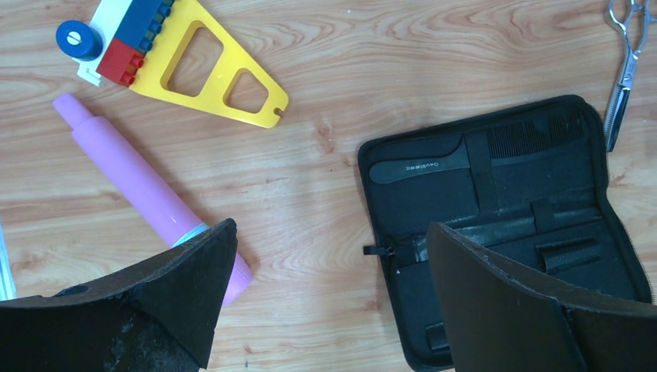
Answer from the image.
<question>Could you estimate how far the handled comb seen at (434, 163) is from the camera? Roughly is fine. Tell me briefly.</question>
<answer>Roughly 12 inches from the viewpoint.</answer>
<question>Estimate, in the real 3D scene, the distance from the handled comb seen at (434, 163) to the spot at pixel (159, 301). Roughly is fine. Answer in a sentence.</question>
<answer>I get 11 inches.</answer>
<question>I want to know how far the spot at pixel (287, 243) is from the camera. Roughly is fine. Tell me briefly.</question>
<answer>Roughly 13 inches.</answer>
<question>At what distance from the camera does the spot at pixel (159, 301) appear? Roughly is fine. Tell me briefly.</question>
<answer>Somewhere near 3 inches.</answer>
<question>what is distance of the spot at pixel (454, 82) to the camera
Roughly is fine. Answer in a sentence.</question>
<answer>The depth is 12 inches.</answer>
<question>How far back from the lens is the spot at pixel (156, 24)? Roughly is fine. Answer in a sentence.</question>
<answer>The depth is 11 inches.</answer>
